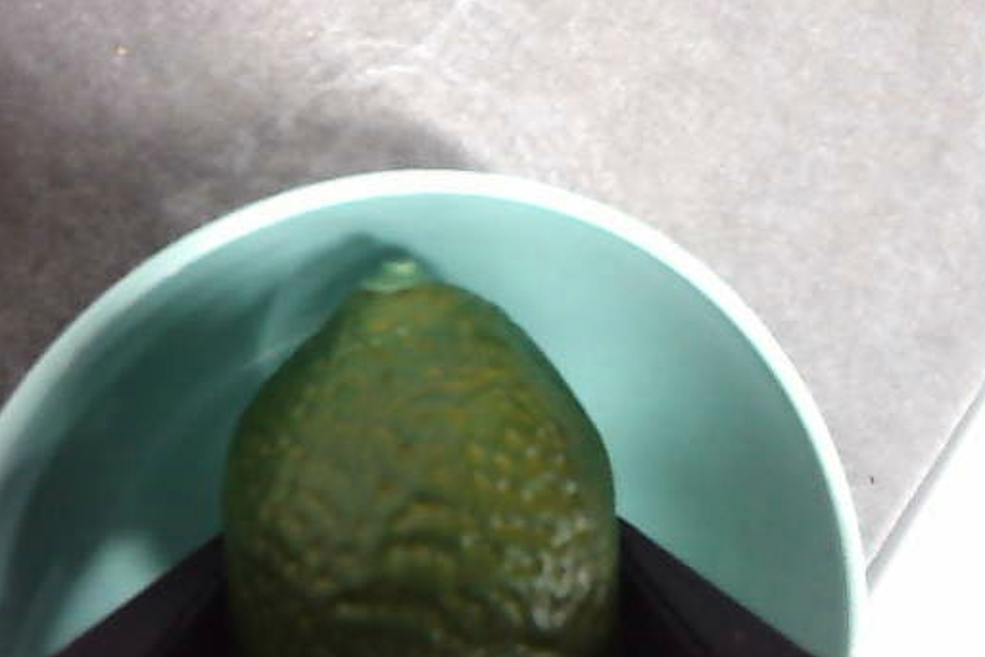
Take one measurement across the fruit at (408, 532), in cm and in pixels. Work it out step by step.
Real span ≈ 4.2 cm
Edges: (225, 536), (615, 528)
Apparent span = √((615 − 225)² + (536 − 528)²) = 390 px
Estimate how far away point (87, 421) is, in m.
0.11
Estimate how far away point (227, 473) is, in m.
0.10
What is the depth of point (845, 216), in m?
0.19
